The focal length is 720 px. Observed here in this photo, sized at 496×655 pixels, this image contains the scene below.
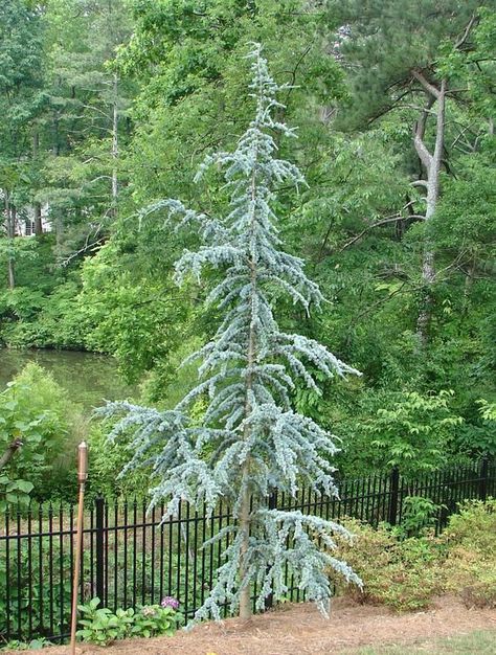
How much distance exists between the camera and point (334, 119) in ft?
47.4

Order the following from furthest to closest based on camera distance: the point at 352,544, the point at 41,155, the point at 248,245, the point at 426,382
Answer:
the point at 41,155 > the point at 426,382 > the point at 352,544 > the point at 248,245

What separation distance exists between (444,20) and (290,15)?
9.25 feet

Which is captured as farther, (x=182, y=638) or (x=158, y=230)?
(x=158, y=230)

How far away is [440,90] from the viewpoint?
14.0 meters

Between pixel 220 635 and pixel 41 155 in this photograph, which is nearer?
pixel 220 635

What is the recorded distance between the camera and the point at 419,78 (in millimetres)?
13805

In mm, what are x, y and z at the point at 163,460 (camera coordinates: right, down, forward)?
(-665, 1053, 5695)

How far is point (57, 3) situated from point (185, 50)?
2977 cm

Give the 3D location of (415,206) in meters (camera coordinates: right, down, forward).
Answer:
(3.56, -2.56, 15.29)

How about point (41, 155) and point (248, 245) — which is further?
point (41, 155)

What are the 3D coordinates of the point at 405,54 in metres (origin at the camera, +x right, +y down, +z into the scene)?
(2.81, -4.86, 12.88)

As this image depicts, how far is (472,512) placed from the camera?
8602 mm

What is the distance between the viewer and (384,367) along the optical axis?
11672mm

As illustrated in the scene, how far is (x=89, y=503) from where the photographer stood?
1267 centimetres

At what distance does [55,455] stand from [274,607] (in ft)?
21.9

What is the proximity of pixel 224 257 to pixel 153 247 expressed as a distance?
678cm

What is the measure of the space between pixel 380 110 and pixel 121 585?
389 inches

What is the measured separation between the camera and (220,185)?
12977 mm

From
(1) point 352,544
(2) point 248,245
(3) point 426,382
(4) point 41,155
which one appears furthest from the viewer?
(4) point 41,155

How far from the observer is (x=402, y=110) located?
51.8ft

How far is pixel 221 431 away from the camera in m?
5.89

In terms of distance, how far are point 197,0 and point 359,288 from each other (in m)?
7.77
